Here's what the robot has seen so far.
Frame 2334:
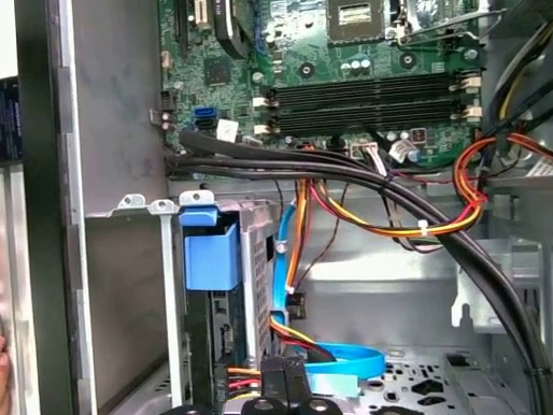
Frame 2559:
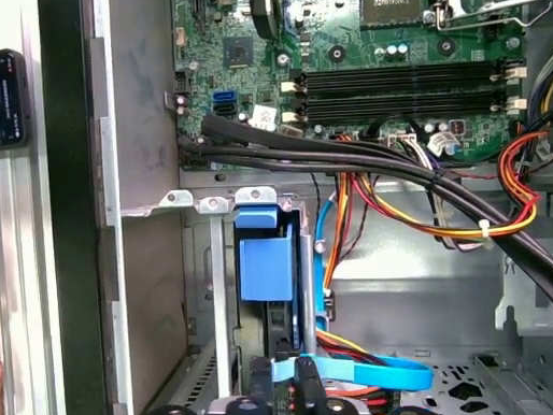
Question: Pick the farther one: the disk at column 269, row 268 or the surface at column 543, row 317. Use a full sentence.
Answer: As for the disk at column 269, row 268 and the surface at column 543, row 317, the farther away is the surface at column 543, row 317.

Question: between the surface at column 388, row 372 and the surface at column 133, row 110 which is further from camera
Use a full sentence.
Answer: Measured from the camera, the farther of the surface at column 388, row 372 and the surface at column 133, row 110 is the surface at column 133, row 110.

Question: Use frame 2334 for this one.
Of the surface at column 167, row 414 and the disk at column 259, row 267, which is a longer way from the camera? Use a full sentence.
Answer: As for the surface at column 167, row 414 and the disk at column 259, row 267, the farther away is the disk at column 259, row 267.

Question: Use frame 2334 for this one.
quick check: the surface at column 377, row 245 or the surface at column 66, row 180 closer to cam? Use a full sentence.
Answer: Of the surface at column 377, row 245 and the surface at column 66, row 180, the shallower in depth is the surface at column 66, row 180.

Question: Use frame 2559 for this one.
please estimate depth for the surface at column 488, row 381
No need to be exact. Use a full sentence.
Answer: The z-distance from the camera to the surface at column 488, row 381 is 291 millimetres.

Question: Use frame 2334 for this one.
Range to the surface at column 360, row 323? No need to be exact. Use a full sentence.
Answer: From the look of it, the surface at column 360, row 323 is 347 millimetres from the camera.

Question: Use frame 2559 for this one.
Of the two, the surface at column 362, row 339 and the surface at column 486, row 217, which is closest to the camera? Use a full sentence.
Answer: Comparing the surface at column 362, row 339 and the surface at column 486, row 217, the smaller distance from the camera belongs to the surface at column 486, row 217.

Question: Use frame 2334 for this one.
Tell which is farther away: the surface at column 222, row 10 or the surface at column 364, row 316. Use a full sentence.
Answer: Given the surface at column 222, row 10 and the surface at column 364, row 316, the farther one from the lens is the surface at column 364, row 316.

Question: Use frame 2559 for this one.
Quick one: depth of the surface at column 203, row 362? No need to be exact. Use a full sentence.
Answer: Relative to the camera, the surface at column 203, row 362 sits at a depth of 293 millimetres.

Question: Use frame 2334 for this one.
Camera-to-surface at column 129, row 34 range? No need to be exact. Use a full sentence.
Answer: The distance between the lens and the surface at column 129, row 34 is 306 millimetres.

